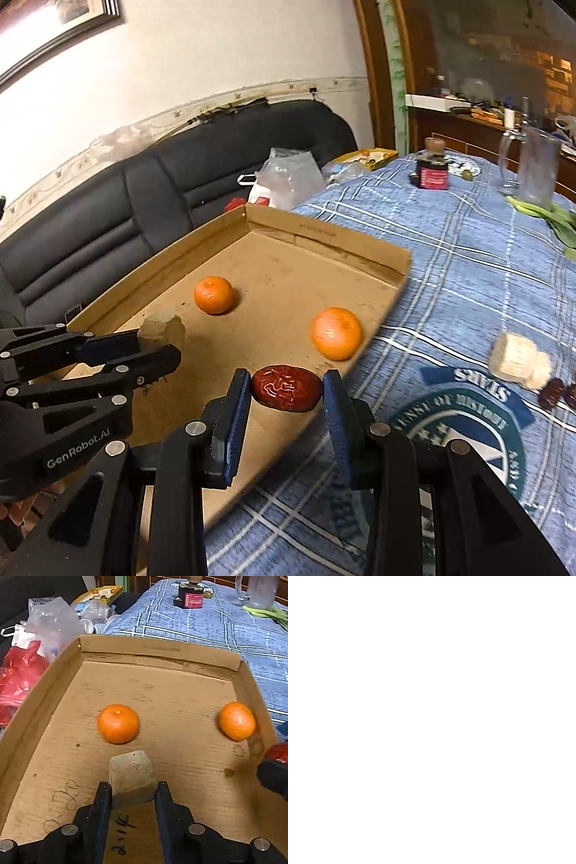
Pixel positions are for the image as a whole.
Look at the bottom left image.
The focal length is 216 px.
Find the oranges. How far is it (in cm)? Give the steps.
Position in the image: (118, 723)
Endpoints: (96, 724), (140, 724)
Size in the image = 140 - 96 = 44 px
Physical size ≈ 3.4 cm
Depth = focal length · physical size / size in the image = 216 · 3.4 / 44 = 16.7 cm
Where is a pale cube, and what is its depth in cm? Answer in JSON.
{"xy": [131, 776], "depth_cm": 11.0}
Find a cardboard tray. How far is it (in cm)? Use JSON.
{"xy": [162, 651], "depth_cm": 24.1}
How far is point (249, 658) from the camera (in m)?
0.284
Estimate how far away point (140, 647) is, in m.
0.242
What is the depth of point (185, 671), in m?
0.255
